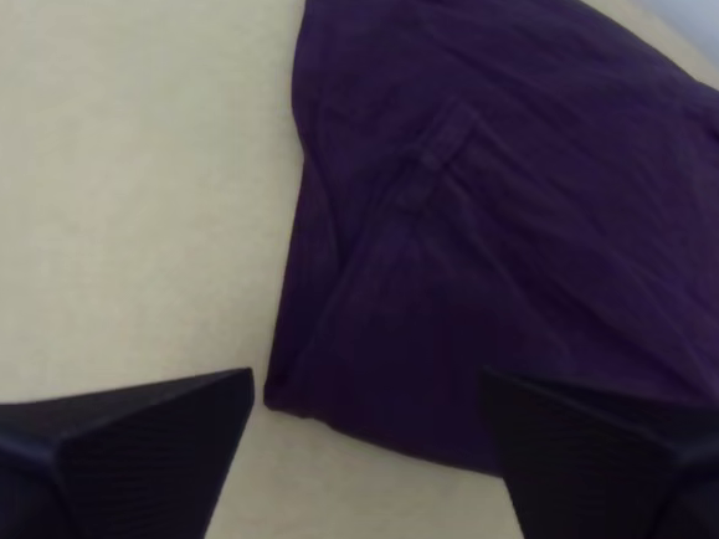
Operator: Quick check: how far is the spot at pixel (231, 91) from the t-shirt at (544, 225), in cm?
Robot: roughly 18.3 cm
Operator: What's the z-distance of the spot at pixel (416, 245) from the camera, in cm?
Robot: Roughly 20.0 cm from the viewpoint.
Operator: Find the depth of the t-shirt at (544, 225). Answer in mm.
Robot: That's 222 mm.
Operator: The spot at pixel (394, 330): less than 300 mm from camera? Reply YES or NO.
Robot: YES
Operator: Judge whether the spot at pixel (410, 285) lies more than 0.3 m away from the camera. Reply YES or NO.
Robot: NO
